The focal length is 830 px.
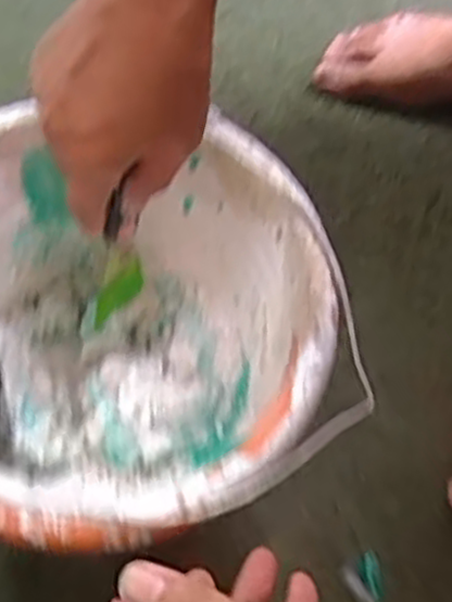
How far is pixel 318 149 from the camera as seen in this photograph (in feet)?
2.16

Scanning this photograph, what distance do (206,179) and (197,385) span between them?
0.412 ft

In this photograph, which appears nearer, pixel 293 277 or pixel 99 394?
pixel 293 277

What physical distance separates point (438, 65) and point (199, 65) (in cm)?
34.9

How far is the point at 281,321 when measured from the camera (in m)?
0.46

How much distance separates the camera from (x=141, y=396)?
0.51 m

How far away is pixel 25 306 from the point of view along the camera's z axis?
21.68 inches

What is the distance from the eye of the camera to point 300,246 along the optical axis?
17.41 inches

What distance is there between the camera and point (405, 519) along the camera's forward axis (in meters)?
0.54

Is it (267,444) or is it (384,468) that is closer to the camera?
(267,444)

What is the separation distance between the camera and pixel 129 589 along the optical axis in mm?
318

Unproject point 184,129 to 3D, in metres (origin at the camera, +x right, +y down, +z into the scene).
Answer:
(-0.020, -0.083, 0.395)

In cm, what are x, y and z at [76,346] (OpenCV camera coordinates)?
(-10.0, 3.0, 55.5)

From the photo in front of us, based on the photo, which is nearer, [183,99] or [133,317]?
[183,99]

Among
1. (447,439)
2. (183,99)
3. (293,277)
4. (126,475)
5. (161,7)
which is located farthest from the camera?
(447,439)

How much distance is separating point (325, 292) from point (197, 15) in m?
0.15

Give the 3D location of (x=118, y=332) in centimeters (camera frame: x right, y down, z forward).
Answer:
(-6.8, 2.0, 52.8)

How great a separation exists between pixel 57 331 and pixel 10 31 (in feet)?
1.02

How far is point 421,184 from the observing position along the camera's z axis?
0.66 meters

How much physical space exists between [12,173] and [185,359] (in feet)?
0.51

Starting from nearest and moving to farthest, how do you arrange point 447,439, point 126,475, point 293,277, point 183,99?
point 183,99 → point 293,277 → point 126,475 → point 447,439

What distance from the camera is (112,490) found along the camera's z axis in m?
0.50

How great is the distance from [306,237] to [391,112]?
291mm
